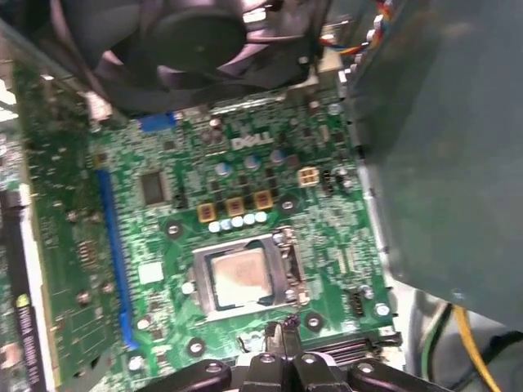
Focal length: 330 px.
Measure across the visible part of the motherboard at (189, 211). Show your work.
Physical size ~ 18.0 cm
Opposite edges: (35, 231), (363, 190)
Size in the image = sqrt((363 - 35)**2 + (231 - 190)**2) = 331 px
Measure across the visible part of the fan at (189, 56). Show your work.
Physical size ~ 9.4 cm
Opposite edges: (80, 56), (315, 56)
Size in the image = 315 - 80 = 235 px
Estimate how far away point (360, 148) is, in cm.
22.1
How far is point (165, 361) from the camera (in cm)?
20.1
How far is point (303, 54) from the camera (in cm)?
14.1
